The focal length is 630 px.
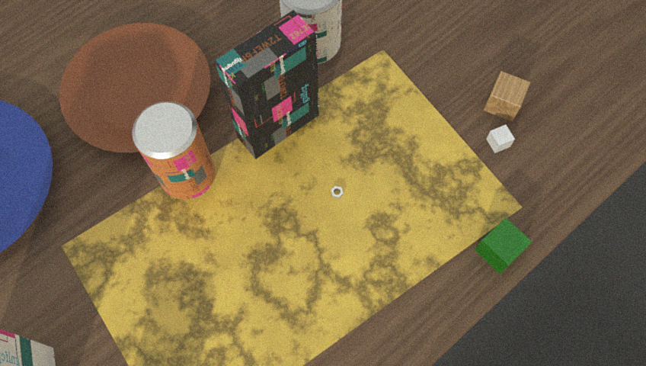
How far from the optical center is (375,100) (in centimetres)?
79.1

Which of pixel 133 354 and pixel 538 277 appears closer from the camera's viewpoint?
pixel 133 354

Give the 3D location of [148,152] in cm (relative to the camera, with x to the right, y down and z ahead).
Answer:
(-17.4, -3.0, 63.1)

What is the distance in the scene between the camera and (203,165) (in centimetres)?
69.4

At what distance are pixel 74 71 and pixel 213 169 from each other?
22.8 centimetres

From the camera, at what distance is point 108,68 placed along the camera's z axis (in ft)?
2.648

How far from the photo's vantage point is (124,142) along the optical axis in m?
0.756

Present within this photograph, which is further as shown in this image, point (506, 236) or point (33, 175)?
point (33, 175)

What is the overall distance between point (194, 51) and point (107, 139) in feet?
0.509

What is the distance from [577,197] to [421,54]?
26.2 centimetres

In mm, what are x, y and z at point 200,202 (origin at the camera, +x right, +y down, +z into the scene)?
(-144, 23, 740)

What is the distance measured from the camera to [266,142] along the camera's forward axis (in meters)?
0.743

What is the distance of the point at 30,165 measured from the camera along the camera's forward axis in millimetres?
749

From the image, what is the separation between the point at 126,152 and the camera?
74.2 centimetres

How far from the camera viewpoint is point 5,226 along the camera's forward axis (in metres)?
0.721

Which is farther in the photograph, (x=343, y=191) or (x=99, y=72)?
(x=99, y=72)

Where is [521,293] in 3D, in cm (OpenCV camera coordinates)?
(50.6, 28.3, 160.8)

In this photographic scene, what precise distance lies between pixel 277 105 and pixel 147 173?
18.9 cm

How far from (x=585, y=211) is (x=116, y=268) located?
54.2cm

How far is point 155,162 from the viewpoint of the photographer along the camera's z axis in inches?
25.36

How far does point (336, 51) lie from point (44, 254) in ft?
1.402

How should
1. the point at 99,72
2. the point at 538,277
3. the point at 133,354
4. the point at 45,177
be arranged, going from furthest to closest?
the point at 538,277 > the point at 99,72 > the point at 45,177 > the point at 133,354

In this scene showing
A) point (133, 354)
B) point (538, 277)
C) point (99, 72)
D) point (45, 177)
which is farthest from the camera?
point (538, 277)
